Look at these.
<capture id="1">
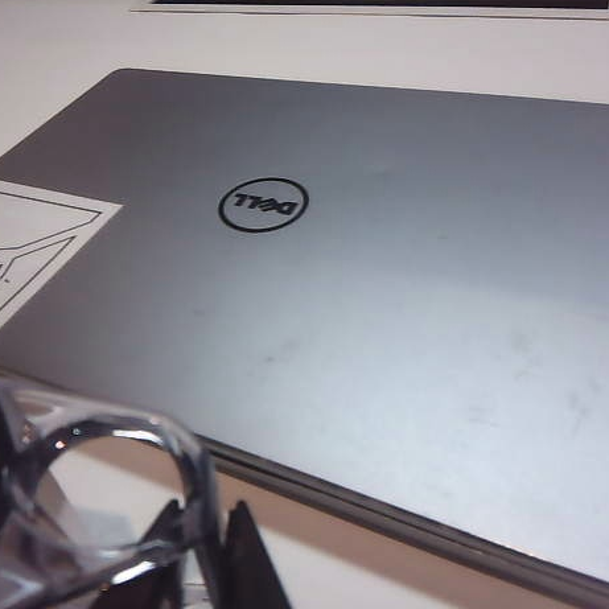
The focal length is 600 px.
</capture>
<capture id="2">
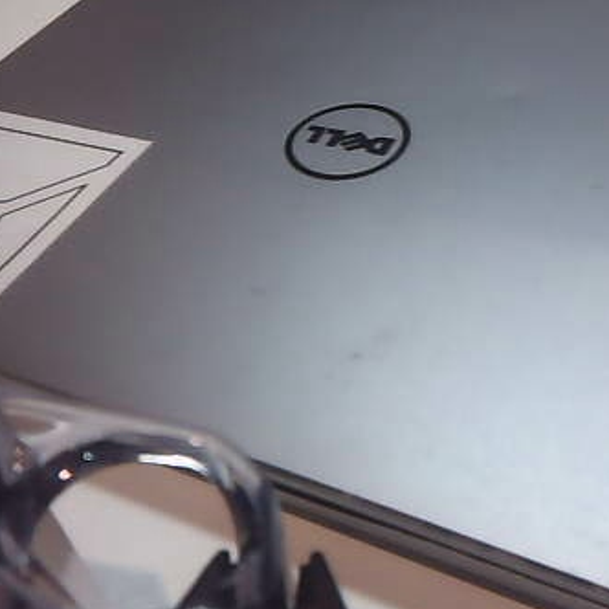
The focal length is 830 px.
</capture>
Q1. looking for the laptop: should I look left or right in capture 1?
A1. right

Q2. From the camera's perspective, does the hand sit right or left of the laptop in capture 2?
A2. left

